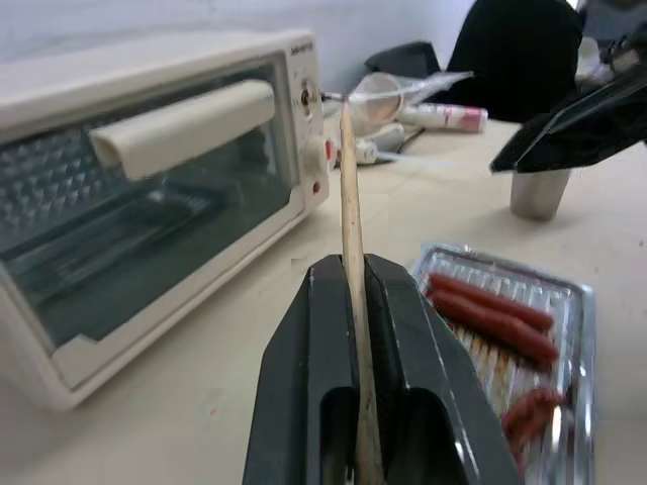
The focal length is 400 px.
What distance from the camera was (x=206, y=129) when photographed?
22.4 centimetres

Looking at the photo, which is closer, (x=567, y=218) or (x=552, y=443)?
(x=552, y=443)

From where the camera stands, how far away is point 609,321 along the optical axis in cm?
28.4

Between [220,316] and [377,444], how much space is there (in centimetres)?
28.1

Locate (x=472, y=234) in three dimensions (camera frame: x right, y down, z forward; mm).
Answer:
(152, -11, 402)

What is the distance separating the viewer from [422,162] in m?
0.581

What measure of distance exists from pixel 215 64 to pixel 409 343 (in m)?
0.233

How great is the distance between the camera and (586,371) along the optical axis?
246 mm

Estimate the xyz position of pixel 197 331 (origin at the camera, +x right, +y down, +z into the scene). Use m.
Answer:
(-0.100, 0.069, 0.319)

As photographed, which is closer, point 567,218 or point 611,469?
point 611,469

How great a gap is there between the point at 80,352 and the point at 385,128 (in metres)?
0.535

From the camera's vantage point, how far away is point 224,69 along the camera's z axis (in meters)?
0.248

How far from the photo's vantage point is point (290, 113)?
0.333 meters

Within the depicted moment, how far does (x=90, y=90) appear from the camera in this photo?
7.48 inches

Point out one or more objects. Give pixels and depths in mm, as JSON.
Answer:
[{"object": "stick", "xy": [351, 182], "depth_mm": 122}, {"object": "cup", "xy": [536, 193], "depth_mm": 398}]

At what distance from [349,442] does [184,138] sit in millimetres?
192

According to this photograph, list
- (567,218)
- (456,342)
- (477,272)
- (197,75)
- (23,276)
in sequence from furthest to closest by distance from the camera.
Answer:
(567,218), (477,272), (197,75), (23,276), (456,342)

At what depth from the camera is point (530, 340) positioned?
260mm
